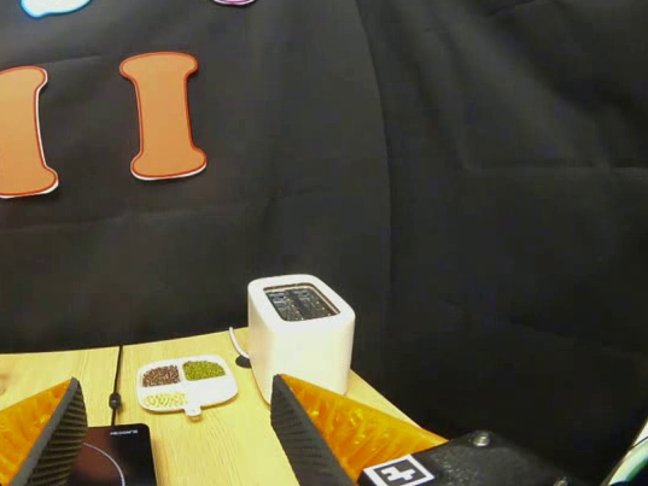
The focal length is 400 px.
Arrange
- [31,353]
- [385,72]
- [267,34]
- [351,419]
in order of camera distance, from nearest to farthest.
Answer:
[351,419], [31,353], [267,34], [385,72]

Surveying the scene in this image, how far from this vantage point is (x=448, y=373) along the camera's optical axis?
935 mm

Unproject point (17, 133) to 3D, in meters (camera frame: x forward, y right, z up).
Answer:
(0.575, -0.606, 0.259)

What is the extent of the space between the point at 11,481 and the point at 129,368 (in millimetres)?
659

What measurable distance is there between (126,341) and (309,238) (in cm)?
50.6

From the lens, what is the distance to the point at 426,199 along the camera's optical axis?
3.109 feet

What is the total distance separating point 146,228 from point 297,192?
35.6cm

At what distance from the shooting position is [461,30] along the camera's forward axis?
0.766 metres

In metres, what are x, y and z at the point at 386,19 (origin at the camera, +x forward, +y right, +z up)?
(0.895, 0.236, 0.656)

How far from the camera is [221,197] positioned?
0.812m

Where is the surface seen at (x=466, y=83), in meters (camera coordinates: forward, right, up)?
(0.805, 0.373, 0.392)

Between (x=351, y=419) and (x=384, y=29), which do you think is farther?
(x=384, y=29)

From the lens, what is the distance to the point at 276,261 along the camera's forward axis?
897mm

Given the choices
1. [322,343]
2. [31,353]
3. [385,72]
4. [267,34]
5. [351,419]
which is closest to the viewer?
[351,419]

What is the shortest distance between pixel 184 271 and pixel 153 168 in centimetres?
26.5

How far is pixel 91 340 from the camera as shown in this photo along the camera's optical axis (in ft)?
2.380

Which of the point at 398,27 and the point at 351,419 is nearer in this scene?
the point at 351,419

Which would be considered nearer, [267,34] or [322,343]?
[322,343]

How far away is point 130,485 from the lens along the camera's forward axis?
294 mm

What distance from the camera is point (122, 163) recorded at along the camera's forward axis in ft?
2.298

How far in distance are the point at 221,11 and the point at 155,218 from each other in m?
0.592

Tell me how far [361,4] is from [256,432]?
1166mm

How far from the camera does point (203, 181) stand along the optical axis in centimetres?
78.8
